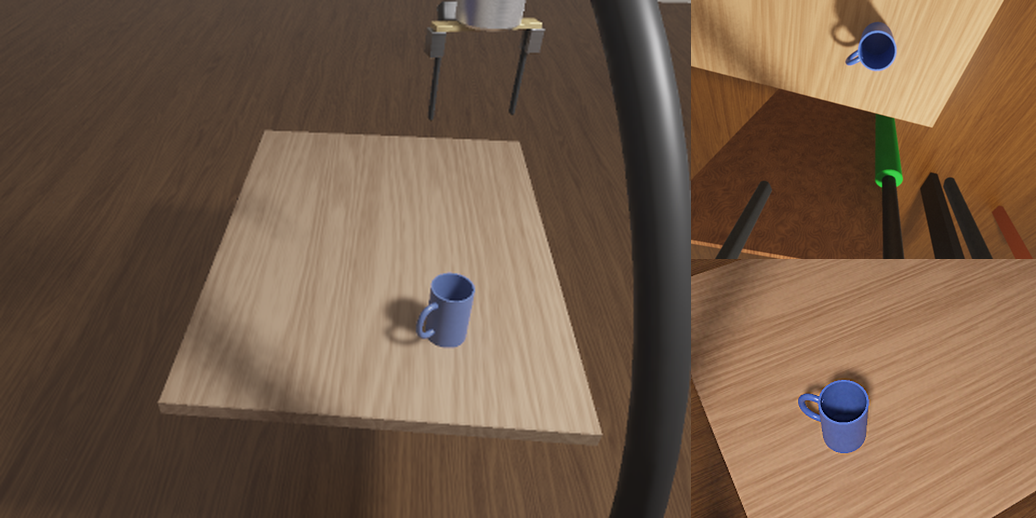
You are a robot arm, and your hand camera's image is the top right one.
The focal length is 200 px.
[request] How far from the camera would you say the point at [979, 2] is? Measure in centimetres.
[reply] Approximately 39.0 cm.
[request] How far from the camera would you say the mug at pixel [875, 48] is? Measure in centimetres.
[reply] Approximately 44.4 cm.
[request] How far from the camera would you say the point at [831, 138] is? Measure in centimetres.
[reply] Approximately 95.5 cm.
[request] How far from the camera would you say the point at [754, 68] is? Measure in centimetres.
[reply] Approximately 49.0 cm.
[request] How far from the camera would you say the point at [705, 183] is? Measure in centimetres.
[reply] Approximately 63.1 cm.
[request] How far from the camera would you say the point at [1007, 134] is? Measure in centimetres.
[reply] Approximately 145.9 cm.
